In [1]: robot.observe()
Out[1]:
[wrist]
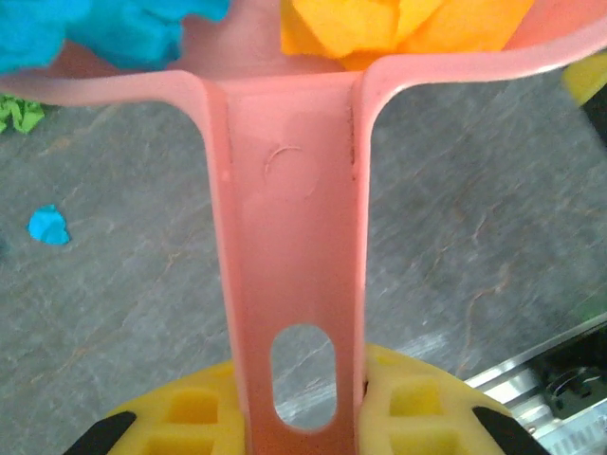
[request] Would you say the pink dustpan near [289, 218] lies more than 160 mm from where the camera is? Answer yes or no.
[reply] no
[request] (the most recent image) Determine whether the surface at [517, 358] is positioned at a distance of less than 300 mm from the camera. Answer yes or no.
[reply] no
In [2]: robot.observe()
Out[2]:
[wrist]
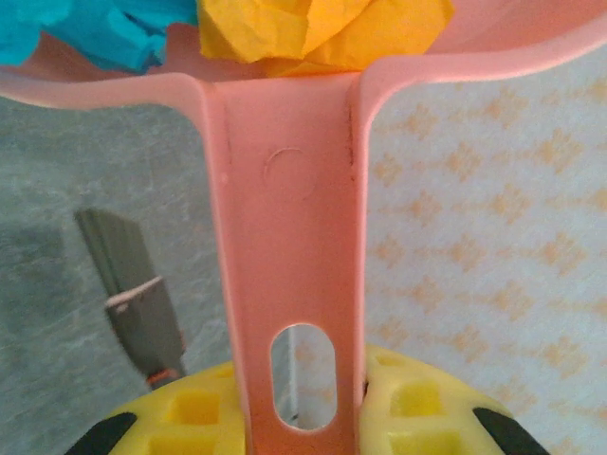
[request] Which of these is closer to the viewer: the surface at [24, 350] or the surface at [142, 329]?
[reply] the surface at [142, 329]
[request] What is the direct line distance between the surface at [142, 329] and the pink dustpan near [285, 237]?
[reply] 168 mm
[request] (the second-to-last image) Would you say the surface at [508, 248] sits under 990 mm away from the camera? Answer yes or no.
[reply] yes
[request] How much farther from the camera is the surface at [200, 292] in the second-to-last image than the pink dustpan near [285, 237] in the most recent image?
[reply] 309 mm
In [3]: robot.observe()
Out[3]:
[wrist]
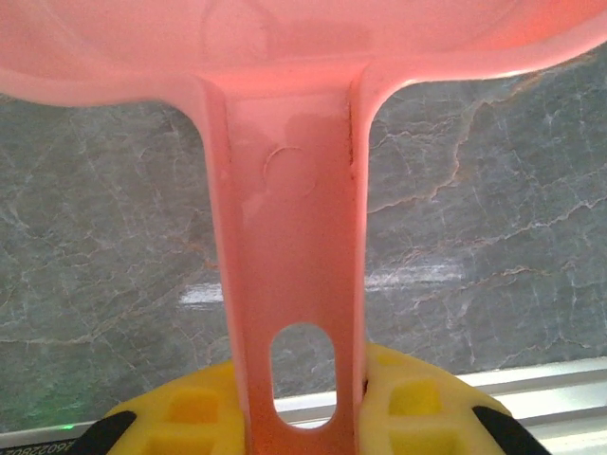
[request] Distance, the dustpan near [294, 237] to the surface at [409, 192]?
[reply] 155 mm
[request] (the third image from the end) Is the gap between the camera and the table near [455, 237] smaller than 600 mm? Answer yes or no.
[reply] yes
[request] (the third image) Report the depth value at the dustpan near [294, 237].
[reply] 69 mm
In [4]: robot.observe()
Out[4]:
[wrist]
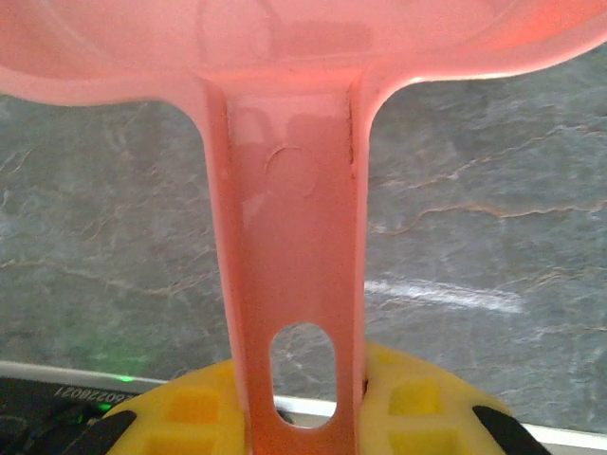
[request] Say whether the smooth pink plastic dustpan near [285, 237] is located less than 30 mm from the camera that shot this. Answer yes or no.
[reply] no
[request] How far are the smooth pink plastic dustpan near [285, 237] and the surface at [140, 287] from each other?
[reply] 138 mm
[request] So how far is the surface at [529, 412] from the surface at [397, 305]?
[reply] 96 mm
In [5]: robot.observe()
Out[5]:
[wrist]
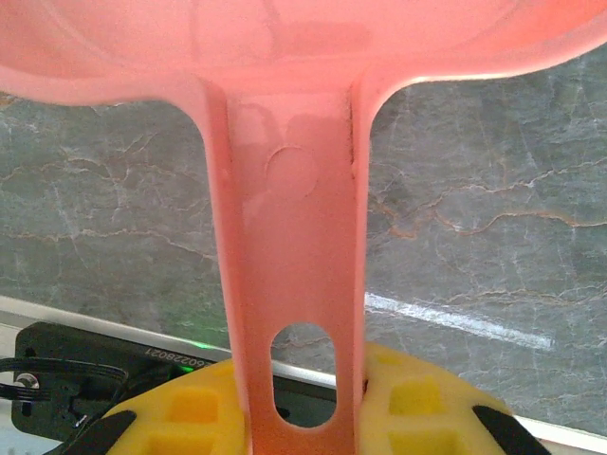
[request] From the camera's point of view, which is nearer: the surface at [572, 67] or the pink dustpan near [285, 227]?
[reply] the pink dustpan near [285, 227]
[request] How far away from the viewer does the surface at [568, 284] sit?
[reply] 190 mm
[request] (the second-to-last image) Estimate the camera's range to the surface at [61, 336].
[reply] 188 mm
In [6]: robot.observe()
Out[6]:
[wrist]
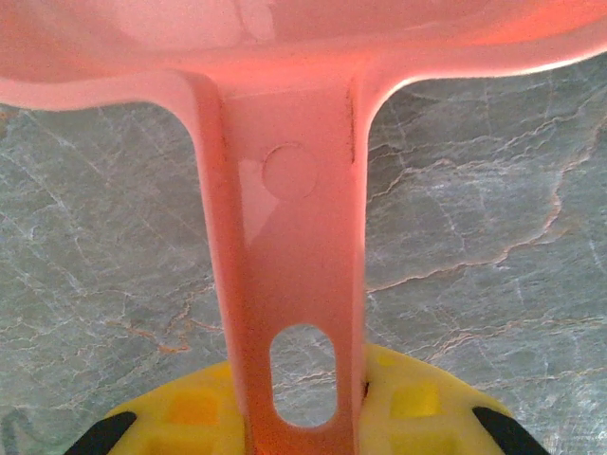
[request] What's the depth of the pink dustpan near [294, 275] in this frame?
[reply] 71 mm
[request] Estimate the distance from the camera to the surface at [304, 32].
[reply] 87 mm
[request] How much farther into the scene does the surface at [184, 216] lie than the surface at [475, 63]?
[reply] 64 mm
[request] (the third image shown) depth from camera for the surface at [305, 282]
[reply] 71 mm
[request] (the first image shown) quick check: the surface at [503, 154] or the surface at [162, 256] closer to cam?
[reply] the surface at [162, 256]
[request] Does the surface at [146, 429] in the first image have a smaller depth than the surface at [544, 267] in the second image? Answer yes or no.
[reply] yes
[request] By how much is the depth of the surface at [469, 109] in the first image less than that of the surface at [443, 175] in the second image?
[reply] 148 mm
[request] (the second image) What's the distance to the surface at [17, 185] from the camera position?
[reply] 329 mm
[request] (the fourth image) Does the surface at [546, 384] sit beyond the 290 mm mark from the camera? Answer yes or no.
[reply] no
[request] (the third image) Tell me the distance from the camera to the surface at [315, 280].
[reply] 71 mm
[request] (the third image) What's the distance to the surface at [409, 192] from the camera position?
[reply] 209 mm
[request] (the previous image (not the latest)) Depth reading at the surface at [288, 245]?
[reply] 69 mm
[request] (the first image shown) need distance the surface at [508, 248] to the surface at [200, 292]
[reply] 350 mm
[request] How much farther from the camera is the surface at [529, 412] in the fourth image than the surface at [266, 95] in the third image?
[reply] 134 mm
